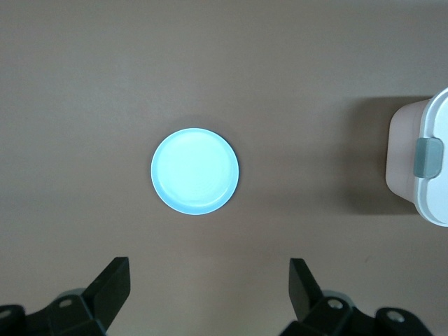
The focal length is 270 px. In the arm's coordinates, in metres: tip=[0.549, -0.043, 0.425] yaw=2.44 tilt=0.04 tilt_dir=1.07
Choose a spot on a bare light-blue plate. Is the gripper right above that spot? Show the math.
Bare light-blue plate: pixel (194, 170)
Spot straight below the gripper: (220, 175)
Error right in the picture ≈ -0.054 m
Error up in the picture ≈ 0.011 m
Picture right, in the arm's axes = (cos(yaw), sin(yaw)) = (cos(2.44), sin(2.44)) = (-0.764, 0.645)
Picture up, in the arm's axes = (-sin(yaw), cos(yaw)) = (-0.645, -0.764)
Move = error right × picture right + error up × picture up = -0.054 × (-0.764, 0.645) + 0.011 × (-0.645, -0.764) = (0.034, -0.043) m
Target = tip + move = (0.549, -0.043) + (0.034, -0.043) = (0.583, -0.086) m
Distance to move = √(0.034² + (-0.043)²) = 0.055 m
Lined up (within 0.02 m)? 0.055 ≥ 0.02, so no
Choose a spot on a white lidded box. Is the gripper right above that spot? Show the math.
White lidded box: pixel (419, 161)
Spot straight below the gripper: (220, 175)
Error right in the picture ≈ 0.329 m
Error up in the picture ≈ 0.037 m
Picture right, in the arm's axes = (cos(yaw), sin(yaw)) = (cos(2.44), sin(2.44)) = (-0.764, 0.645)
Picture up, in the arm's axes = (-sin(yaw), cos(yaw)) = (-0.645, -0.764)
Move = error right × picture right + error up × picture up = 0.329 × (-0.764, 0.645) + 0.037 × (-0.645, -0.764) = (-0.275, 0.184) m
Target = tip + move = (0.549, -0.043) + (-0.275, 0.184) = (0.274, 0.141) m
Distance to move = √((-0.275)² + 0.184²) = 0.331 m
Lined up (within 0.02 m)? 0.331 ≥ 0.02, so no
